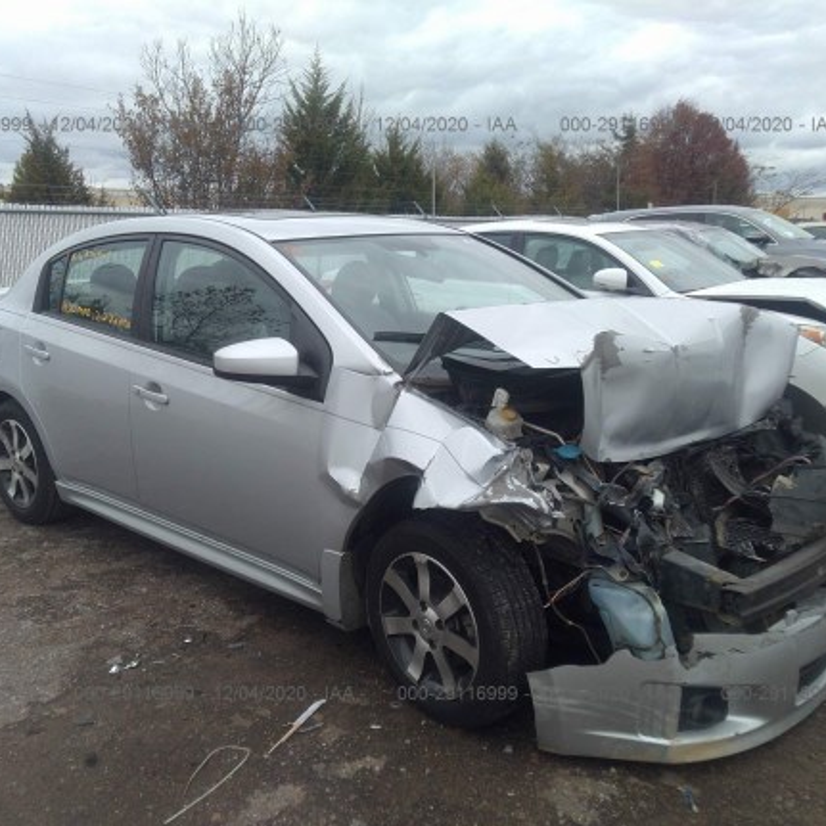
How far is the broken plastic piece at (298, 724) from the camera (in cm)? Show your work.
Edges: (265, 757), (324, 698)
Real size ≈ 29.3 cm
Size in pixels = √((324 − 265)² + (757 − 698)²) = 83 px
Focal length ≈ 920 px
Distance from the camera = focal length × real size ÷ size in pixels = 920 × 29.3 ÷ 83 = 324.8 cm
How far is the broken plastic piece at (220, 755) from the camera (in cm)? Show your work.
Edges: (241, 745), (161, 824)
Real size ≈ 36.0 cm
Size in pixels = √((241 − 161)² + (824 − 745)²) = 112 px
Distance from the camera = focal length × real size ÷ size in pixels = 920 × 36.0 ÷ 112 = 295.7 cm
